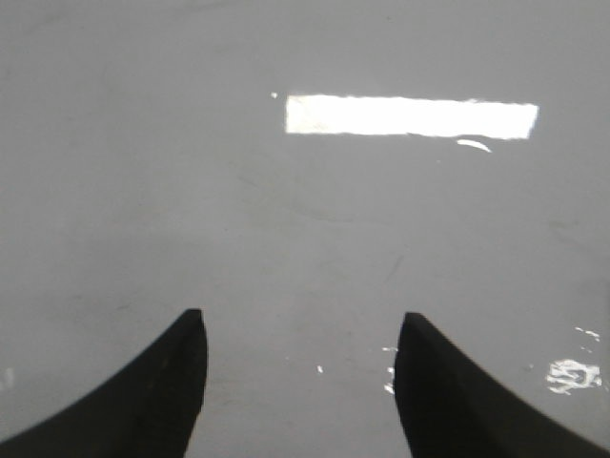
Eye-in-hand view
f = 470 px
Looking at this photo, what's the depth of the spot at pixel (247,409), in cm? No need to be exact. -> Roughly 22 centimetres
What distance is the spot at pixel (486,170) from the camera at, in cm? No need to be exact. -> Roughly 26 centimetres
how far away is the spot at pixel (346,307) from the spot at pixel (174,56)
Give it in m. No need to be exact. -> Roughly 0.16 metres
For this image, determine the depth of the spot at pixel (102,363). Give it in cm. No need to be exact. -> Roughly 22 centimetres
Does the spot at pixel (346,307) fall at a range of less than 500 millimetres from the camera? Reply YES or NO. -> YES
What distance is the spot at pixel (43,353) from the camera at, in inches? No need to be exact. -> Roughly 9 inches
